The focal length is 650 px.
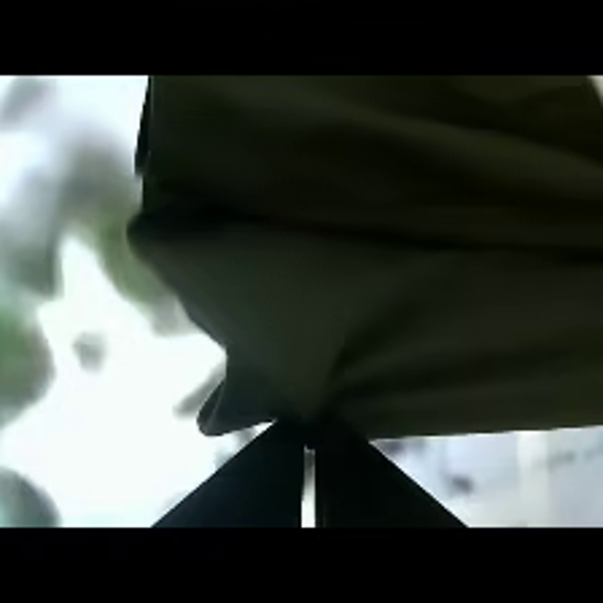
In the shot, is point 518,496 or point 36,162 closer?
point 36,162

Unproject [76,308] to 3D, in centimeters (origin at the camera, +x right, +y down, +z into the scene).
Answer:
(-8.9, -0.2, 28.3)

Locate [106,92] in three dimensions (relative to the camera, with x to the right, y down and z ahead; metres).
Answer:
(-0.077, -0.096, 0.283)

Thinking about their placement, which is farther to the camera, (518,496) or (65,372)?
(518,496)

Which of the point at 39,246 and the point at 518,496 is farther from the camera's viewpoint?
the point at 518,496

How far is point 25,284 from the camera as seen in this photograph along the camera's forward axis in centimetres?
27.4

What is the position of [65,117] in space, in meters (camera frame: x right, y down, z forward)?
(-0.092, -0.084, 0.278)

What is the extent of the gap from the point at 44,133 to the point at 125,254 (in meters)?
0.061

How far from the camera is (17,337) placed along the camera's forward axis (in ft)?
0.897

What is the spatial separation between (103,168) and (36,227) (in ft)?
0.127

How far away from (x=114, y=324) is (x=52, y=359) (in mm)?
30

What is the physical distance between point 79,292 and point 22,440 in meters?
0.068

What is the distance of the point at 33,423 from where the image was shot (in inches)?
10.92

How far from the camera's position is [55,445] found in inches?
11.08

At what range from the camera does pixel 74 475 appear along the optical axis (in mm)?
285

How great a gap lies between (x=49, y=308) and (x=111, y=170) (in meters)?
0.066

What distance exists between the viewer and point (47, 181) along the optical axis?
0.276 metres

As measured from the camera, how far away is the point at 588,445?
408mm

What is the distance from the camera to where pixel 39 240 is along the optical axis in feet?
0.904

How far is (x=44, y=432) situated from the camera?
0.279 meters

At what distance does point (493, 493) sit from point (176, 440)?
0.643 feet
